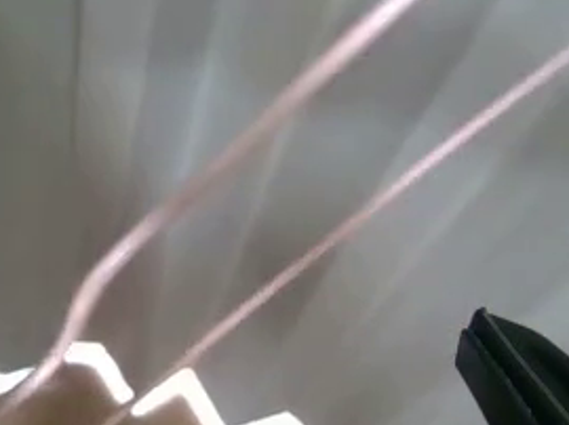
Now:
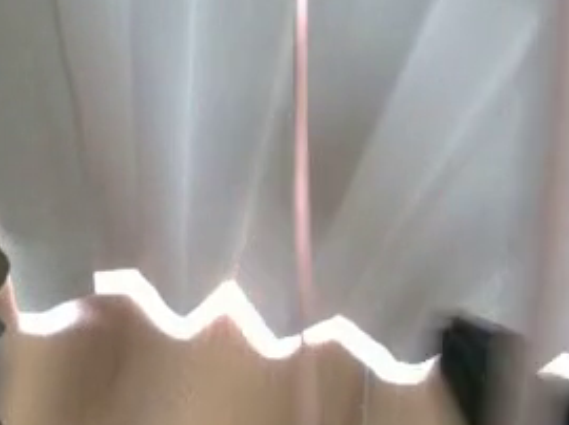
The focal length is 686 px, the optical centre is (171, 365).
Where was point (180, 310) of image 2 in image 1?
[139, 389]
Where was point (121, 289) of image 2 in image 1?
[85, 359]
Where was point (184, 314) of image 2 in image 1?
[142, 393]
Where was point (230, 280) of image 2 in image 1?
[188, 368]
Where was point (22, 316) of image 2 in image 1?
out of view
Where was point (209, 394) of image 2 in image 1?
out of view
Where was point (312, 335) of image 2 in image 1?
out of view
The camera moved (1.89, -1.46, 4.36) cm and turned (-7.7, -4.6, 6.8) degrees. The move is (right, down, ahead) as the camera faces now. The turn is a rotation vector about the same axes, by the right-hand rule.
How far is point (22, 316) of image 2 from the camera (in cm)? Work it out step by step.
In image 1: out of view, so can't triangulate
Estimated depth: about 102.8 cm
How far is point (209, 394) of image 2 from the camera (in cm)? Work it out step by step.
In image 1: out of view, so can't triangulate
Estimated depth: about 101.3 cm
